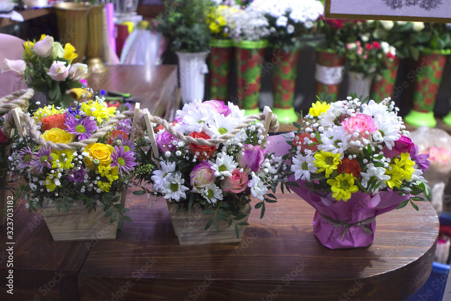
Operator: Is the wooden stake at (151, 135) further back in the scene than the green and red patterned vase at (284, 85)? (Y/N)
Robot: N
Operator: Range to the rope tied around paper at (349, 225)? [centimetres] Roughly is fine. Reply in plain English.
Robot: The camera sees the rope tied around paper at (349, 225) at a depth of 108 cm.
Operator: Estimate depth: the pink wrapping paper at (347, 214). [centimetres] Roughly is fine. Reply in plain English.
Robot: The estimated depth of the pink wrapping paper at (347, 214) from the camera is 108 cm.
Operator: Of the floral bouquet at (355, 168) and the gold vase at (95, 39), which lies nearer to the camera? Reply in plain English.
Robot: The floral bouquet at (355, 168) and the gold vase at (95, 39) differ in depth, and the closer of them is the floral bouquet.
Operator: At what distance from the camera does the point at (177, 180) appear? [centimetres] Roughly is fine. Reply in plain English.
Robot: The point at (177, 180) lies at roughly 102 cm from the camera.
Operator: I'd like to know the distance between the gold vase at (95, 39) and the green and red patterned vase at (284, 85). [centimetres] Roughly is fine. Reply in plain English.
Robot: The estimated distance from the green and red patterned vase at (284, 85) to the gold vase at (95, 39) is 90 cm.
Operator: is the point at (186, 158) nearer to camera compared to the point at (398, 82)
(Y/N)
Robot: Y
